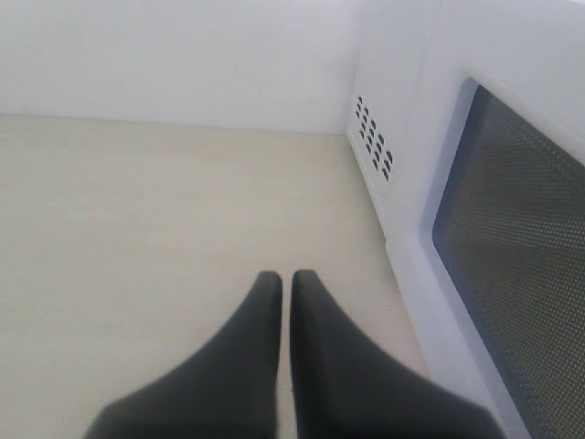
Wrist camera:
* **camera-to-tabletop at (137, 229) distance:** 44 centimetres
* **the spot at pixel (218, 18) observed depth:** 55 centimetres
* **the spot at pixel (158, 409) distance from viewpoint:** 5 centimetres
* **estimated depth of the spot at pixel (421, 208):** 38 centimetres
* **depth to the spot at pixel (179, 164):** 56 centimetres
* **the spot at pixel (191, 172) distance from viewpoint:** 54 centimetres
